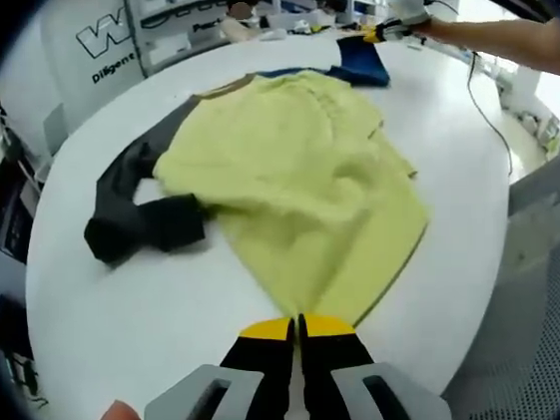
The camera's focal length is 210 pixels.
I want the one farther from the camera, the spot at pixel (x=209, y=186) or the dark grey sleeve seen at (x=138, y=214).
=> The spot at pixel (x=209, y=186)
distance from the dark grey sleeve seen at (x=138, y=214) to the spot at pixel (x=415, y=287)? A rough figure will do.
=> 22 centimetres
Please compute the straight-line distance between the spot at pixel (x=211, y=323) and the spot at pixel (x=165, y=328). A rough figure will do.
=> 4 centimetres
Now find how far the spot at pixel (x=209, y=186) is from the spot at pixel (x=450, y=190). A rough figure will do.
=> 24 centimetres
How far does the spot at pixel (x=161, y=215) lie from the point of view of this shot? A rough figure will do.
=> 15 centimetres
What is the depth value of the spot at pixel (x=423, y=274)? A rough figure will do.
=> 12 centimetres
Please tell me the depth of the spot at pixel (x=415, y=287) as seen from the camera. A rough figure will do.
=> 12 centimetres
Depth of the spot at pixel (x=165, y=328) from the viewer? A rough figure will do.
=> 12 centimetres
